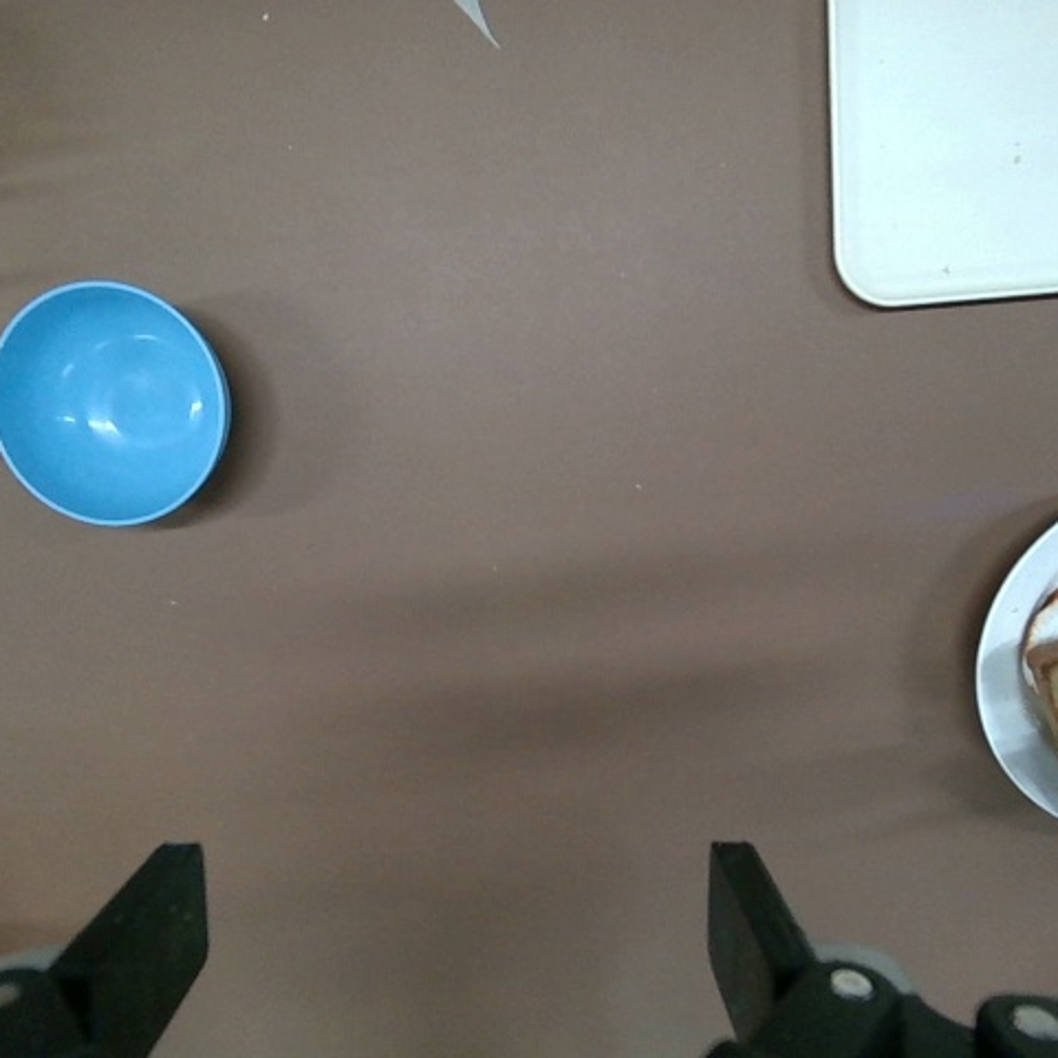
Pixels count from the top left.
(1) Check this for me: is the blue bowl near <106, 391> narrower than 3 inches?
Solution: No.
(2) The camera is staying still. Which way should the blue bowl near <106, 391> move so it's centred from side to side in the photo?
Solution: right
